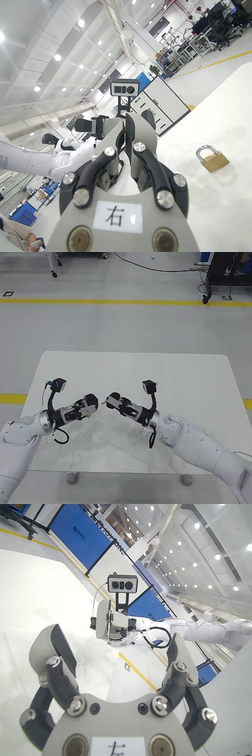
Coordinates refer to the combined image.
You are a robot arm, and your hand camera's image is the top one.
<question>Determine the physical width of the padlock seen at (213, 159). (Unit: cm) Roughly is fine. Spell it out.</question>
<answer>Four centimetres</answer>
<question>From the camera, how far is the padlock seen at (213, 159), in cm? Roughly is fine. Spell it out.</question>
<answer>Twenty-two centimetres</answer>
